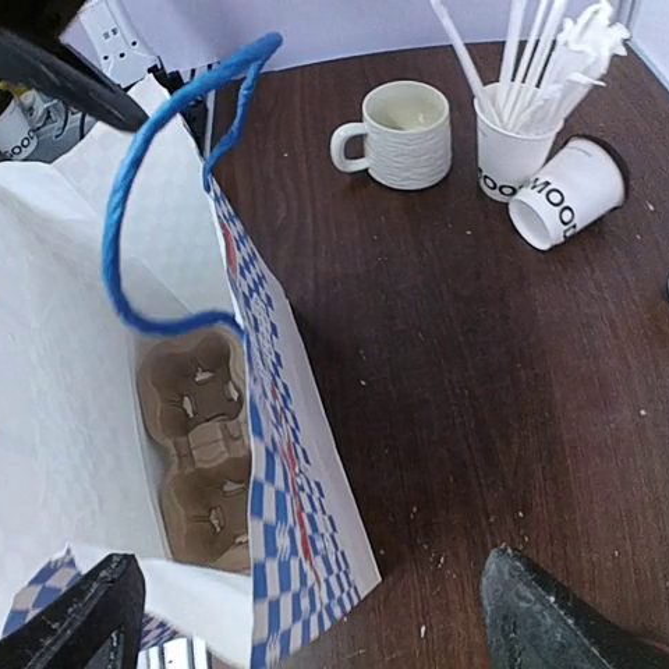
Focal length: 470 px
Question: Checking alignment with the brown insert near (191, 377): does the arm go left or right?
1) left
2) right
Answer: 1) left

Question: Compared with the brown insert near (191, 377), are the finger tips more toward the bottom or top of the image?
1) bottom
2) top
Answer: 1) bottom

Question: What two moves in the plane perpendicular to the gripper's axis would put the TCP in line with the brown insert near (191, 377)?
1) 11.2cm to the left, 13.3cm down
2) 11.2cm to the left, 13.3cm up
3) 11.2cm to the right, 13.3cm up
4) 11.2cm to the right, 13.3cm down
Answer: 1) 11.2cm to the left, 13.3cm down

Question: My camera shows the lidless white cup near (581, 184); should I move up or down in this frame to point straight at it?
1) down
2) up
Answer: 2) up

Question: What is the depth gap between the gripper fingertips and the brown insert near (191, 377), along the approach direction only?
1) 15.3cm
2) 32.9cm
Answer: 2) 32.9cm

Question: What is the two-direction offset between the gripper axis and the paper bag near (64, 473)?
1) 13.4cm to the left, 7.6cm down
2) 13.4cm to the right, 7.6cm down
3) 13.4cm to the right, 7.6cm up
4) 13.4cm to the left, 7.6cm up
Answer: 1) 13.4cm to the left, 7.6cm down

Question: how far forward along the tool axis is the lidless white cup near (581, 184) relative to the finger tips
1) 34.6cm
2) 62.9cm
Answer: 1) 34.6cm

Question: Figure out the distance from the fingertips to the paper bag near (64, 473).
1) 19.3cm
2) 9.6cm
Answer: 1) 19.3cm

